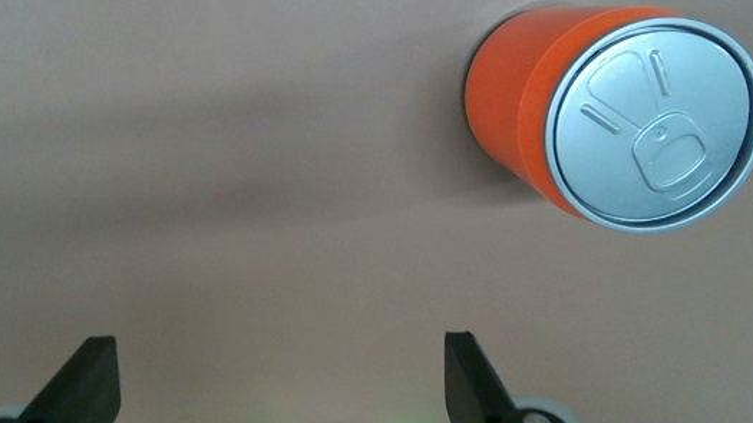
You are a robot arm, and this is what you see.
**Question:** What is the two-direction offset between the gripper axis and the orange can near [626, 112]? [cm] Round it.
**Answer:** right by 24, up by 5

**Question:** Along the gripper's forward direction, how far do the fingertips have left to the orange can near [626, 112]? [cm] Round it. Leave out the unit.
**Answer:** 24

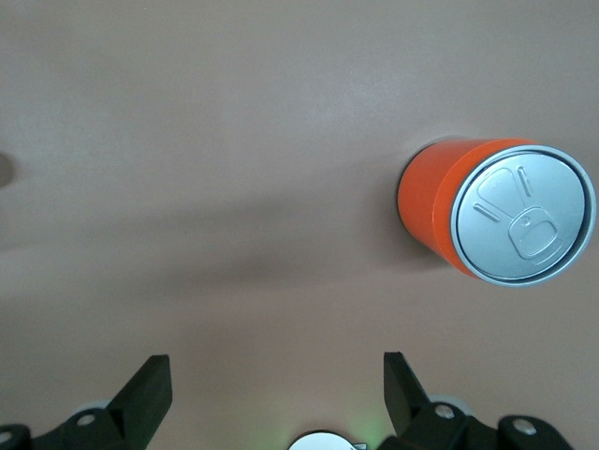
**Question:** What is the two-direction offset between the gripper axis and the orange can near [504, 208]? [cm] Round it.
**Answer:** right by 24, up by 5

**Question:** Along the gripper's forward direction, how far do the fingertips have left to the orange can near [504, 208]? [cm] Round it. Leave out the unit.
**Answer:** 24

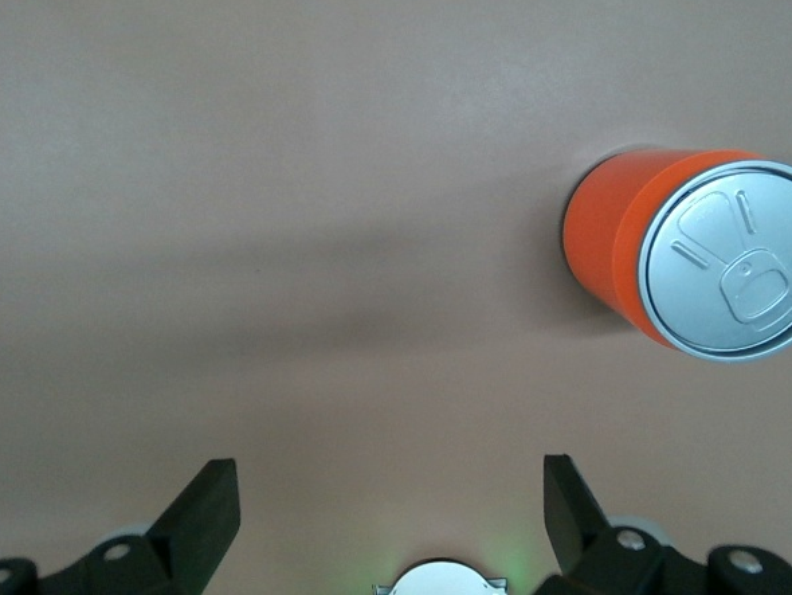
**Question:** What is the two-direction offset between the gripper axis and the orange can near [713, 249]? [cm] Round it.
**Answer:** right by 24, up by 5

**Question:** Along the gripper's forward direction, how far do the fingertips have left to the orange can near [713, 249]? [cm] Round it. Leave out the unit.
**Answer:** 24

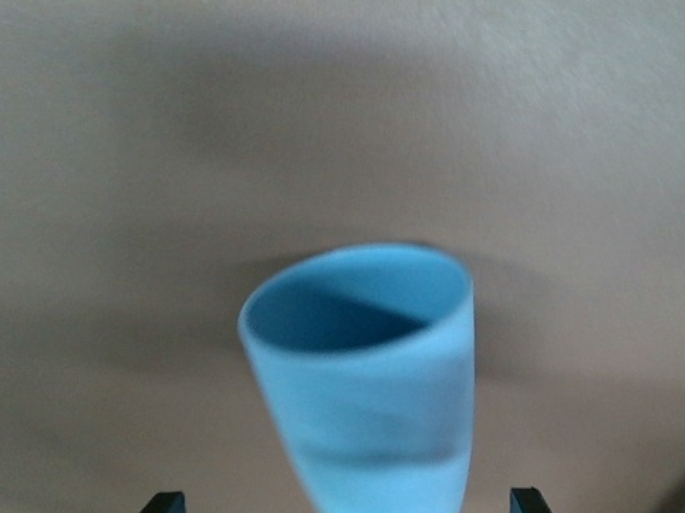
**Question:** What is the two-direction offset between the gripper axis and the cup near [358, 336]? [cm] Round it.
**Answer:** right by 0, up by 4

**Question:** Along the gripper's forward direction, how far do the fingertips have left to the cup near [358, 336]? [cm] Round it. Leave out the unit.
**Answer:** 5

